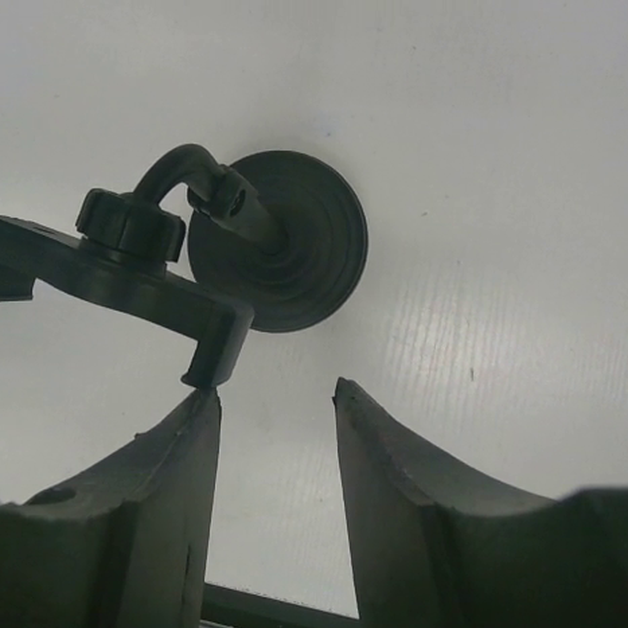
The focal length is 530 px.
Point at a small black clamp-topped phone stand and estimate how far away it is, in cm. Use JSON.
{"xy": [301, 275], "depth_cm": 31.3}
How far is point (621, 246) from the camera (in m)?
0.30
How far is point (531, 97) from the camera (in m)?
0.30
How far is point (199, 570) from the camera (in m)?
0.11
